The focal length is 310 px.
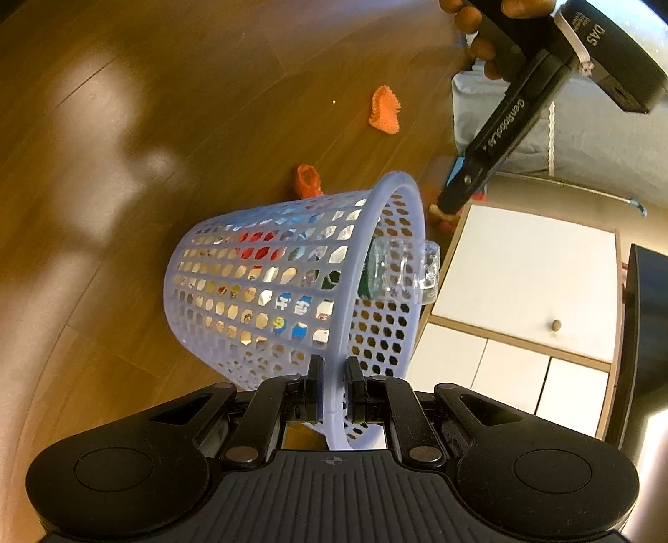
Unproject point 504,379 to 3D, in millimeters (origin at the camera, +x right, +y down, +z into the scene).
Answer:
(329, 174, 511)

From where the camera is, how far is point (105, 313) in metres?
0.22

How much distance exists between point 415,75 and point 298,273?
0.71 metres

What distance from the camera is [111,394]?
9.10 inches

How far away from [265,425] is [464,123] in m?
1.14

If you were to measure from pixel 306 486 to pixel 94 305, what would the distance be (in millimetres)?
258

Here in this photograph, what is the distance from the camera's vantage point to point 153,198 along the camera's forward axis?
0.775 ft

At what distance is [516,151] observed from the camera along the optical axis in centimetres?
85.2

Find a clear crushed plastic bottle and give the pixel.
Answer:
(401, 272)

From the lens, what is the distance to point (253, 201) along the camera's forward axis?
336 mm

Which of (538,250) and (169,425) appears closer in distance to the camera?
(169,425)

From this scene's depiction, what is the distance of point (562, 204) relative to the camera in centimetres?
88.2

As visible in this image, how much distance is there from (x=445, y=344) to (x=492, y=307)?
0.432 feet

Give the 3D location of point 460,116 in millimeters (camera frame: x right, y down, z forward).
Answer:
(447, -601, 899)

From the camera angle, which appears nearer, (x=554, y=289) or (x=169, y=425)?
(x=169, y=425)

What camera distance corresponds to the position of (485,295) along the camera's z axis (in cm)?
61.9

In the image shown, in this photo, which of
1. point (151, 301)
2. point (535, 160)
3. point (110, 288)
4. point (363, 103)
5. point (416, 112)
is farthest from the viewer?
point (535, 160)

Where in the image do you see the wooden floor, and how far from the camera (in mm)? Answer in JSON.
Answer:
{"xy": [125, 125], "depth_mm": 193}

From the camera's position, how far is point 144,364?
0.857 ft
